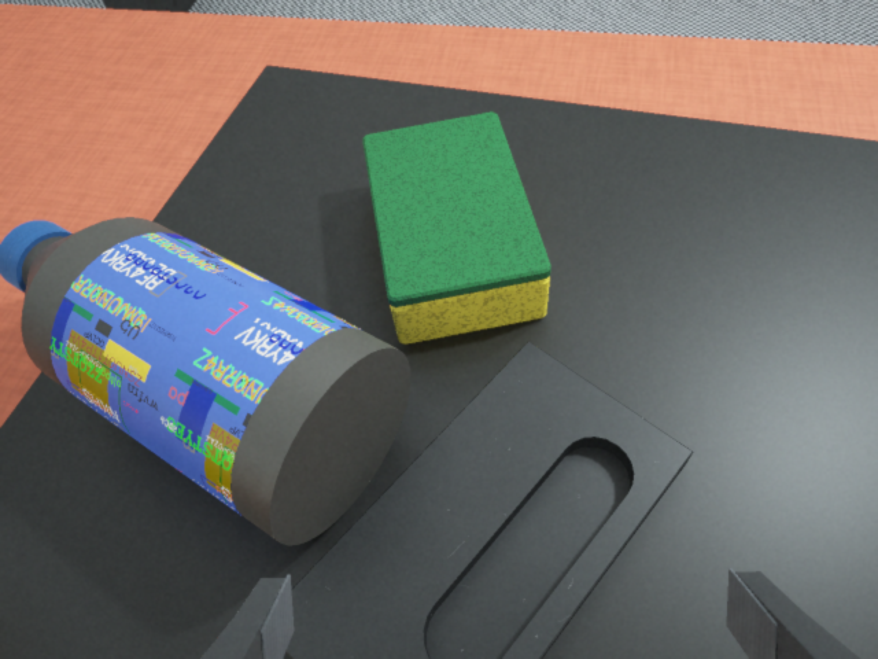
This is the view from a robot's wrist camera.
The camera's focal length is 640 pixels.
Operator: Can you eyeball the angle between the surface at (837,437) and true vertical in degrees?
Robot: 90
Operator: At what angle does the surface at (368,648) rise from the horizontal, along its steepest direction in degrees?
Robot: 0
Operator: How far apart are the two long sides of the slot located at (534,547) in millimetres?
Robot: 25
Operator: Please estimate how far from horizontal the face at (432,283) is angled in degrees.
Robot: 2
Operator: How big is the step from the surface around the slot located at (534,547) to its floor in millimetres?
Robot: 9
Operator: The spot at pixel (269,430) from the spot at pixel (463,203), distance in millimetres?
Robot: 130
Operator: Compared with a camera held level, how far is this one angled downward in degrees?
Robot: 56
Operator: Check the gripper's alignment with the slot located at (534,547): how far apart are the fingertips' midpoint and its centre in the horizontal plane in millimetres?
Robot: 29
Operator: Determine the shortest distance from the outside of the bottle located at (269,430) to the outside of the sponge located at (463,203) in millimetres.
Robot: 21
